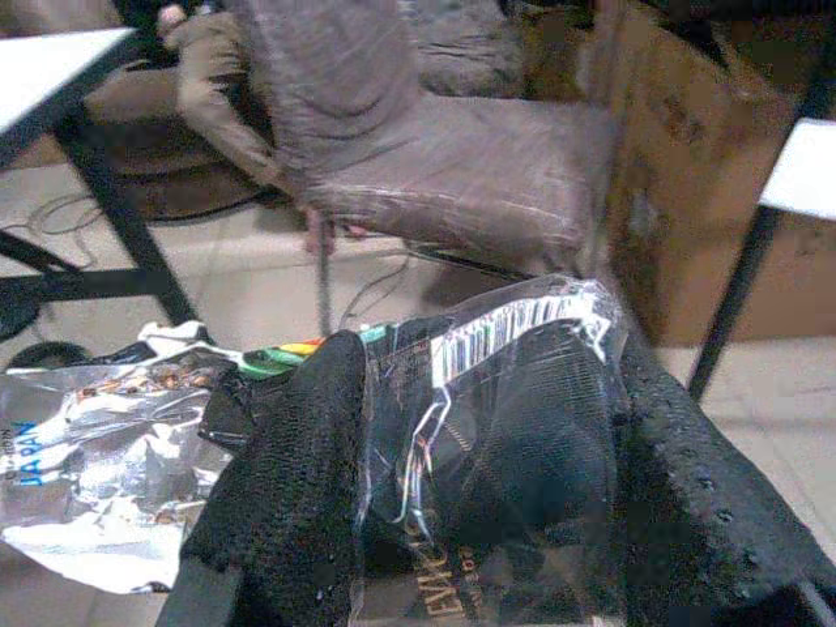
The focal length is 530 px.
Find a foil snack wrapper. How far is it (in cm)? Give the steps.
Position in the image: (109, 473)
Opposite edges: (117, 366), (117, 592)
Apparent size = 592 - 366 = 226 px
Real size ≈ 4.5 cm
Depth = focal length × real size / apparent size = 530 × 4.5 / 226 = 10.6 cm
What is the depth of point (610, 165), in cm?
85.1
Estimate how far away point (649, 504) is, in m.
0.067
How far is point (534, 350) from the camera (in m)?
0.081
